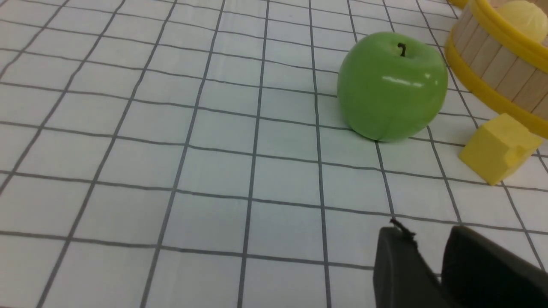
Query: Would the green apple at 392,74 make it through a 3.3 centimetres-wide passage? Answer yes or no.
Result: No
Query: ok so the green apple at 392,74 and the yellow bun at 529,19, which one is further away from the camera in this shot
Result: The yellow bun
